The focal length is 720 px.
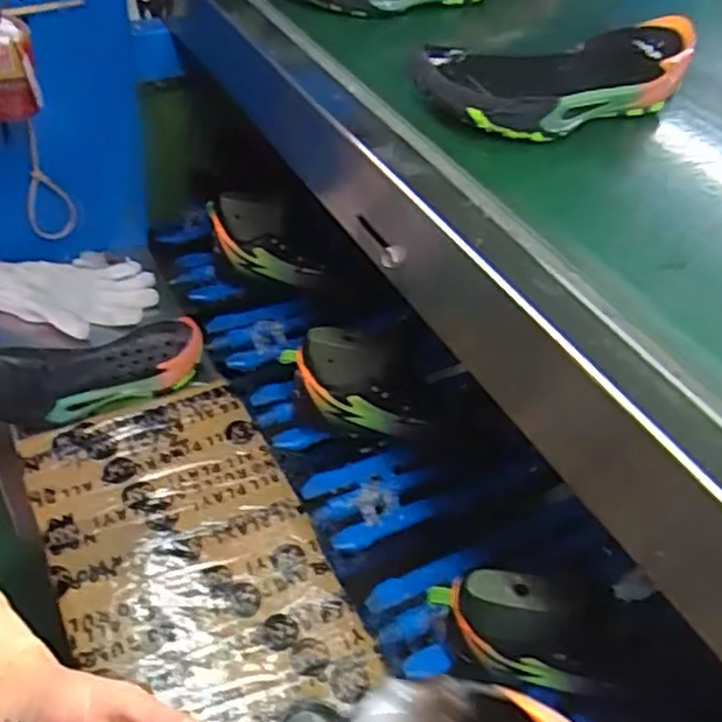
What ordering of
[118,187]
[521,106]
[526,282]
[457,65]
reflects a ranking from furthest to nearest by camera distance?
[118,187] > [457,65] > [521,106] > [526,282]

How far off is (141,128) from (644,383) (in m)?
0.741

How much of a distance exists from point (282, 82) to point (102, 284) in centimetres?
43.0

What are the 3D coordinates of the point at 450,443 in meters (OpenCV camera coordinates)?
(0.097, 0.090, 0.808)

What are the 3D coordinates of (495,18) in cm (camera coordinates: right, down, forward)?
(14.4, -37.1, 77.8)

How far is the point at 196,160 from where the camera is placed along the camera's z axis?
1.059 metres

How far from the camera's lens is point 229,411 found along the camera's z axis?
0.809 meters

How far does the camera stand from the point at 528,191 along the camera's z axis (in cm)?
51.1

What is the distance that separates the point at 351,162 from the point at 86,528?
1.419 feet

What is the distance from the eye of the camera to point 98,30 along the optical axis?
2.651 ft

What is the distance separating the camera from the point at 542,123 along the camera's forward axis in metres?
0.543

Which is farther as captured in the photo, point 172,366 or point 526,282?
point 172,366

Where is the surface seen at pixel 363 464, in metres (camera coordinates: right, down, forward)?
(0.001, 0.116, 0.822)

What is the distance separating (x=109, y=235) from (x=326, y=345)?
1.406ft

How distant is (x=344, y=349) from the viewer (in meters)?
0.781

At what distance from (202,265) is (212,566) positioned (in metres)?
0.480

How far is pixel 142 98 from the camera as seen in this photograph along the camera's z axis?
2.855ft

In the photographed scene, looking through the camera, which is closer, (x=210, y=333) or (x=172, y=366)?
(x=172, y=366)

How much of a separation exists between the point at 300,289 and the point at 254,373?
0.468 ft

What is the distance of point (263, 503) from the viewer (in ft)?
2.420

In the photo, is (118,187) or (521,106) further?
(118,187)

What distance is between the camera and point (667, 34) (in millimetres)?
626

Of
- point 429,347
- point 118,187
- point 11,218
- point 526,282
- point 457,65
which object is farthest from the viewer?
point 118,187
